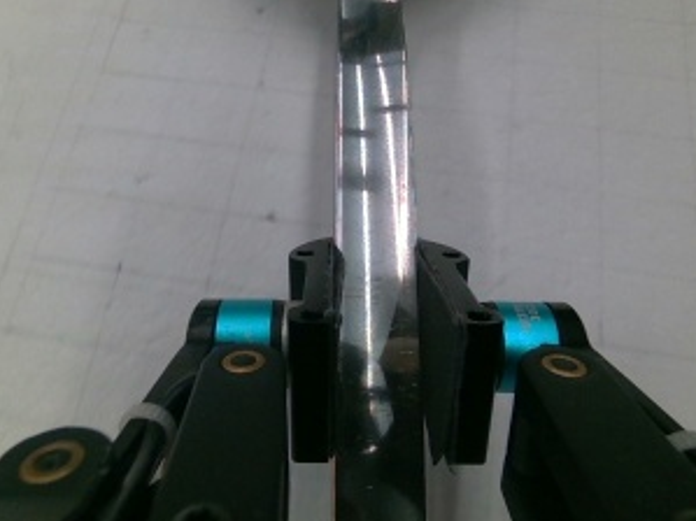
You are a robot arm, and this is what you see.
Is the spot at pixel (x=105, y=352) or the spot at pixel (x=401, y=205) the nearer one?

the spot at pixel (x=401, y=205)

Compare the spot at pixel (x=368, y=340) with the spot at pixel (x=57, y=359): which one is closer to the camera?

the spot at pixel (x=368, y=340)

From where this photo was taken, how far away is the spot at pixel (x=101, y=117)? In mm, please. No need to be exact.

142 millimetres

Is the separation between the spot at pixel (x=119, y=270) and the camera under 80 millimetres?

nope

Estimate depth: the spot at pixel (x=26, y=389). In mm, please. No need to be exact.

118 millimetres

